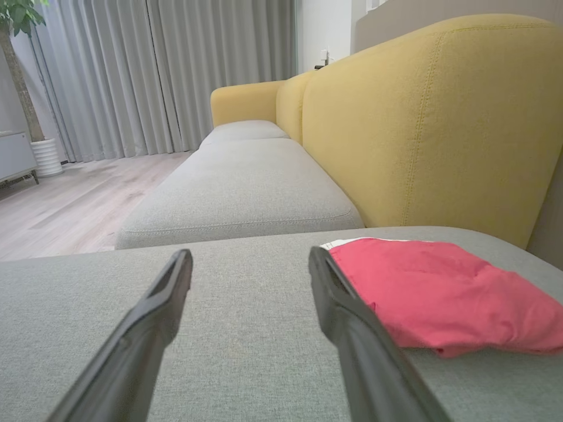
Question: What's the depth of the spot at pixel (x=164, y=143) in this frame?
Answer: The picture puts the spot at pixel (x=164, y=143) at a depth of 3.43 m.

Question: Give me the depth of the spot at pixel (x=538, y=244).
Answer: The spot at pixel (x=538, y=244) is at a depth of 0.65 m.

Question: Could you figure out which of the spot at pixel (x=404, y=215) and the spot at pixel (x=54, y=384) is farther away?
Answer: Out of the spot at pixel (x=404, y=215) and the spot at pixel (x=54, y=384), the one further from the camera is the spot at pixel (x=404, y=215).

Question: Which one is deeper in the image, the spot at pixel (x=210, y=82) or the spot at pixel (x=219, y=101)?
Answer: From the camera's viewpoint, the farther of the spot at pixel (x=219, y=101) and the spot at pixel (x=210, y=82) is the spot at pixel (x=210, y=82).

